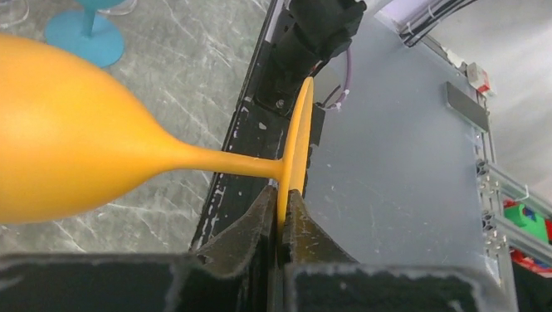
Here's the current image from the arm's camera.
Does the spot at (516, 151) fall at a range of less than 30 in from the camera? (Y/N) N.
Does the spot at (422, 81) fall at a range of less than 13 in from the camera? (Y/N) N.
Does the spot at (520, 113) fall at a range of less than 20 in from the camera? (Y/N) N.
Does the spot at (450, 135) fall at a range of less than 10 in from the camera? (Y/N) N.
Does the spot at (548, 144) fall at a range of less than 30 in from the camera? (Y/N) N.
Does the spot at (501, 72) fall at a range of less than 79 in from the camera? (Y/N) Y.
